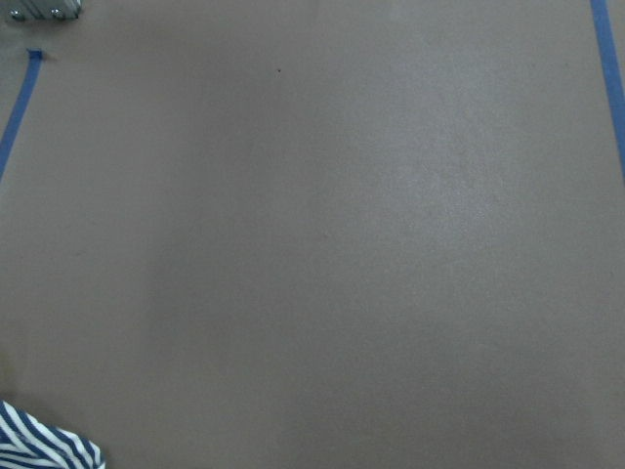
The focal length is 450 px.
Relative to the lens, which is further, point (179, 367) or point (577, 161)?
point (577, 161)

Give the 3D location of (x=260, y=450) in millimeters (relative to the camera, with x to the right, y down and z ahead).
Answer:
(-27, 110, 229)

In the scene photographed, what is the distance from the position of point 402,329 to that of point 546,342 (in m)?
0.07

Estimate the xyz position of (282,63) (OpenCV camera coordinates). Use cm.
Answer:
(-2.2, -11.8, 31.6)

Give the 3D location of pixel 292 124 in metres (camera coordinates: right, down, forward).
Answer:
(-0.014, -0.071, 0.297)

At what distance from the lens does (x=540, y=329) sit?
0.24m

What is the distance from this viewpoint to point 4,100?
32.8 centimetres

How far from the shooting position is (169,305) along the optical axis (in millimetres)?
261

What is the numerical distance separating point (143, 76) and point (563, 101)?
284 millimetres

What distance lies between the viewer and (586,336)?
233mm

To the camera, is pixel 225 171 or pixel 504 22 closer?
pixel 225 171

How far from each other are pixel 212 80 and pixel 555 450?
0.30 m

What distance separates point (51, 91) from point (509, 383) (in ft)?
1.16

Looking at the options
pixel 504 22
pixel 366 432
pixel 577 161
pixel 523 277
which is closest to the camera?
pixel 366 432

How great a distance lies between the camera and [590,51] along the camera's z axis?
29.5 cm

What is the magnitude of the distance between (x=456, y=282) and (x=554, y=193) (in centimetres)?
8.0

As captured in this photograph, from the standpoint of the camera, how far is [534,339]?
0.23m

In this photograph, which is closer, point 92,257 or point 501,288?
point 501,288

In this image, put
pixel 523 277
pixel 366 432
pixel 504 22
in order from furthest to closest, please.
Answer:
pixel 504 22 → pixel 523 277 → pixel 366 432

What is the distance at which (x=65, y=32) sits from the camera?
13.56 inches

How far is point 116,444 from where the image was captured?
23.6 cm

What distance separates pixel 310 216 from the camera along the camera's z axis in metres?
0.27

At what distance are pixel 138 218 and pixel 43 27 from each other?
0.625 feet
